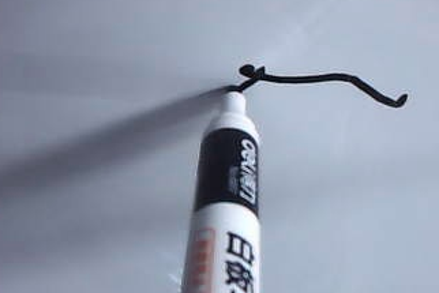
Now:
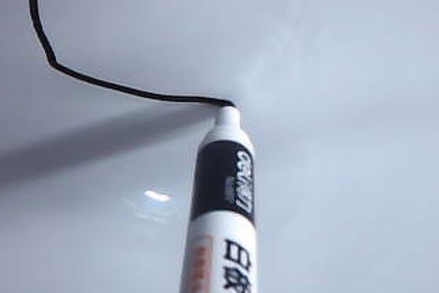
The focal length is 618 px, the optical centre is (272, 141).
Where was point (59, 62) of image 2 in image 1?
hidden
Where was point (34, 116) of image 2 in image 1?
[179, 232]
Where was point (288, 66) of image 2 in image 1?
[424, 208]
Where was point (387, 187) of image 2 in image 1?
out of view
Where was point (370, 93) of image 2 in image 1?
out of view
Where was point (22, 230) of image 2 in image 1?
out of view
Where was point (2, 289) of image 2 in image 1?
out of view
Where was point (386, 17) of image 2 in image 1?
out of view
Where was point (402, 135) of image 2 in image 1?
out of view
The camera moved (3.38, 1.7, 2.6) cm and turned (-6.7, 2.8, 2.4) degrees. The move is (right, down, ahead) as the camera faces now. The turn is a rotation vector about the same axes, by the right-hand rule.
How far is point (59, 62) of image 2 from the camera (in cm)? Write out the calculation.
Match in image 1: hidden, so can't triangulate
Depth by eye ≈ 18.5 cm
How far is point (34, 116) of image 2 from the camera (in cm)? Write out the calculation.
Match in image 1: (179, 232)
Lens distortion: small
Corrected for the turn = (179, 232) rotated by (6.7, -2.8, -2.4) degrees = (151, 164)
Shift in x = 151 - 34 = 117 px
Pixels from centre = 151 - 272 = -121 px
Depth = (focal length * move right - pixels from centre * move ahead) / shift = (618 * 3.38 - (-121) * 2.6) / 117 = (2088.84 - (-314.6)) / 117 = 2403.44 / 117 = 20.5 cm
